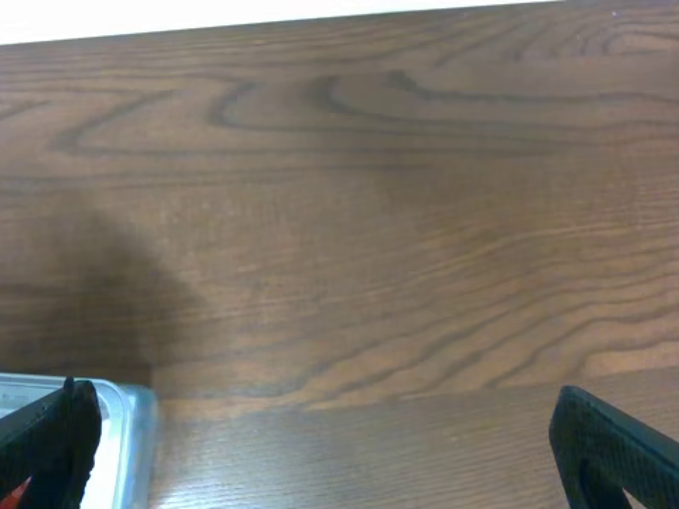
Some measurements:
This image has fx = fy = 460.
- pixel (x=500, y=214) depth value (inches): 16
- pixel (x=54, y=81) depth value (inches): 16
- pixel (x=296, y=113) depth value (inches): 16
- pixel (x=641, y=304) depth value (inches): 15
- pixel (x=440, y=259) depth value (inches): 15
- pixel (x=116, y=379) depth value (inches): 14
